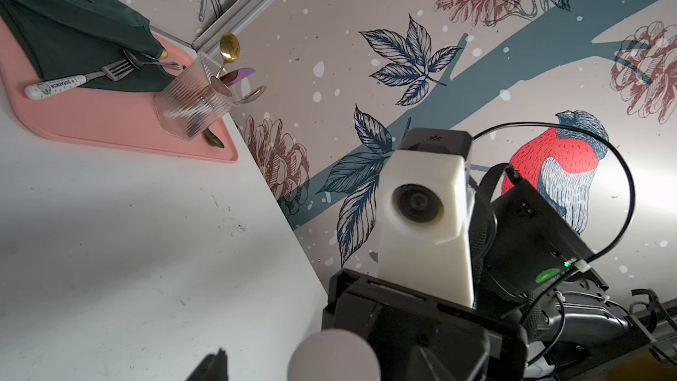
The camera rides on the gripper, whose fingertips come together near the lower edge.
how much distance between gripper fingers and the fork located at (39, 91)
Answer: 41.9 centimetres
